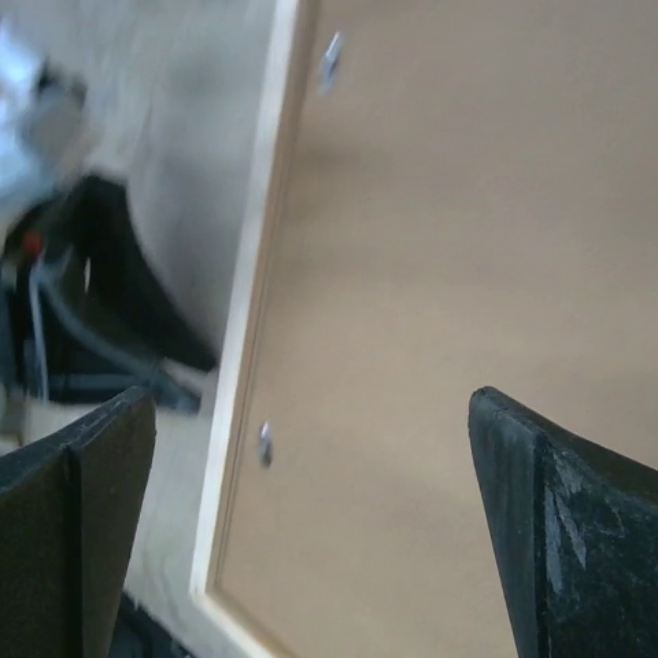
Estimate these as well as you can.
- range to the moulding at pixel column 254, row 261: 0.308 metres.
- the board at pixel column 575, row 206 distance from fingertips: 0.128 metres.
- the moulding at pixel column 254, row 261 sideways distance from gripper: Left 0.031 metres.
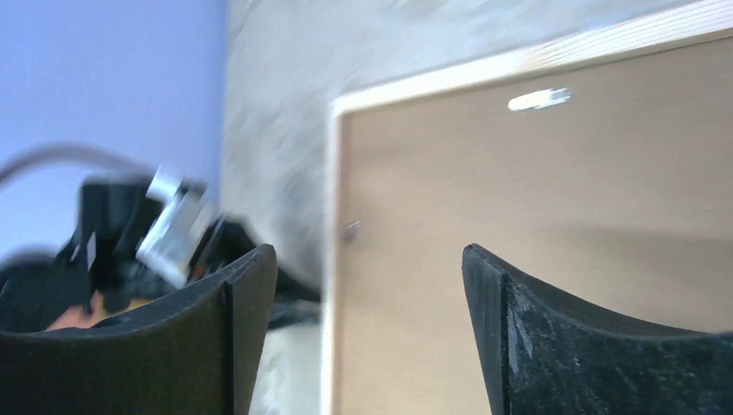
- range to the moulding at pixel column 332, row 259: 0.381 metres.
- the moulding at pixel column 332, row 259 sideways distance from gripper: Left 0.040 metres.
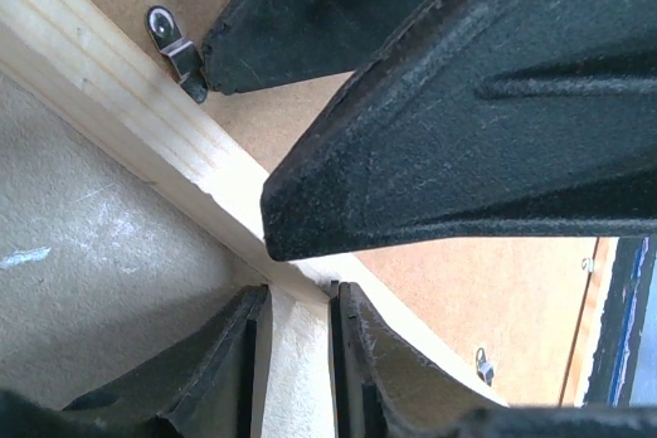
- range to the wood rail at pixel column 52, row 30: 0.091 metres.
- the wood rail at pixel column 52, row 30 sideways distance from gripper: Left 0.039 metres.
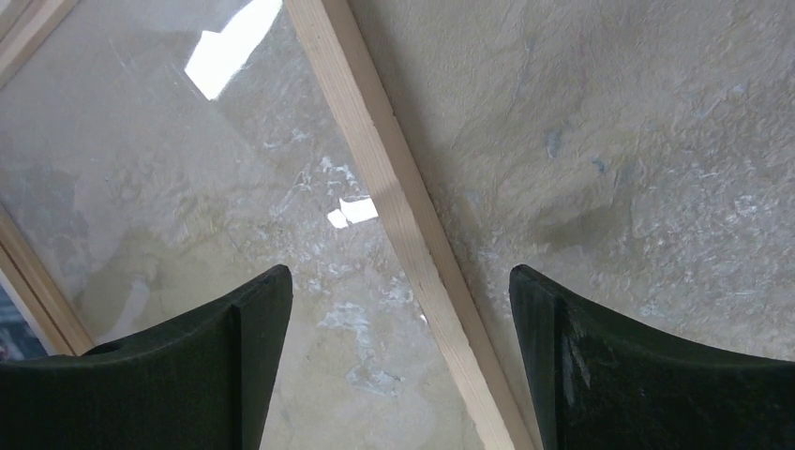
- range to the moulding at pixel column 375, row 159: 0.159 metres.
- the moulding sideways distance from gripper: Left 0.010 metres.
